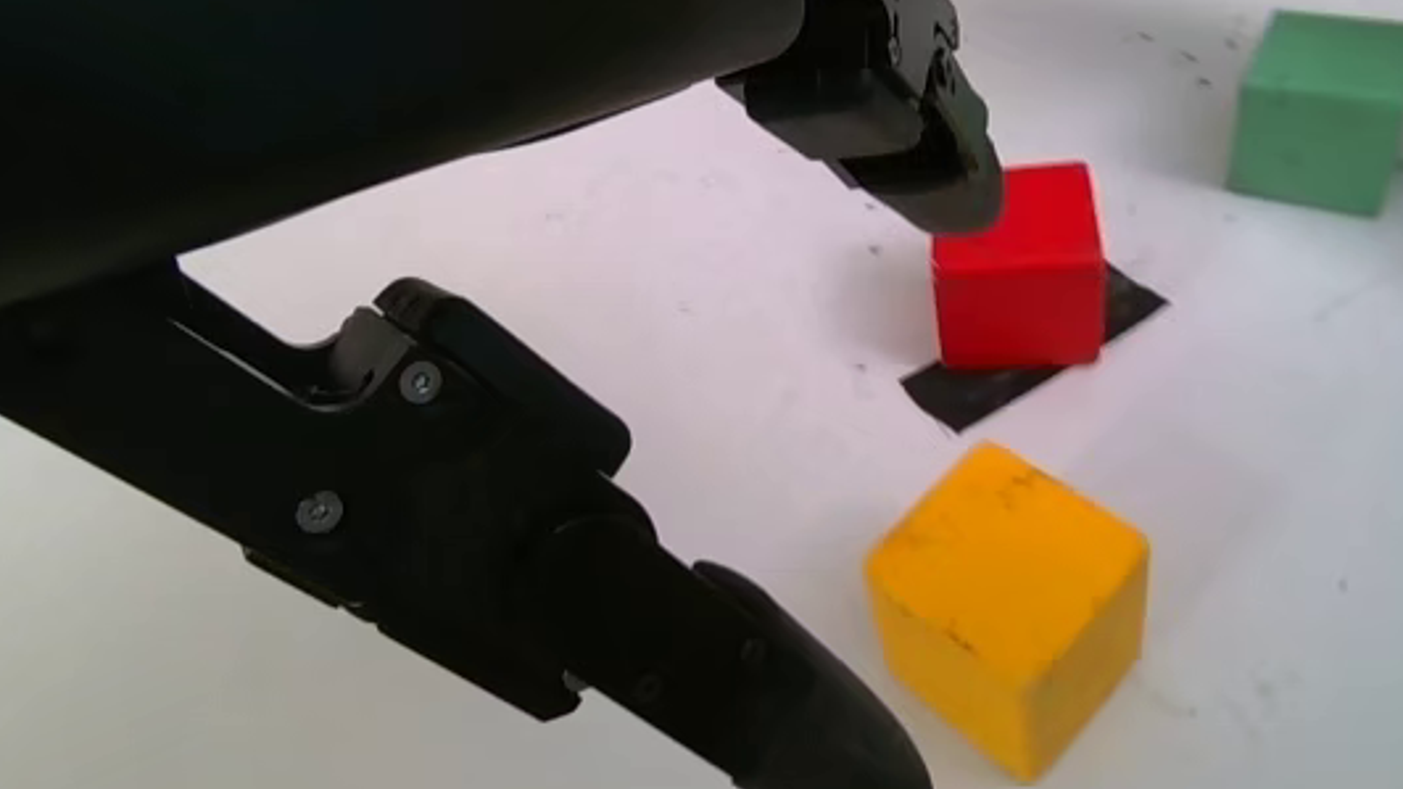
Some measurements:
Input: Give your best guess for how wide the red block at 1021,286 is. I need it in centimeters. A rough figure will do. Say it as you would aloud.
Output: Five centimetres.
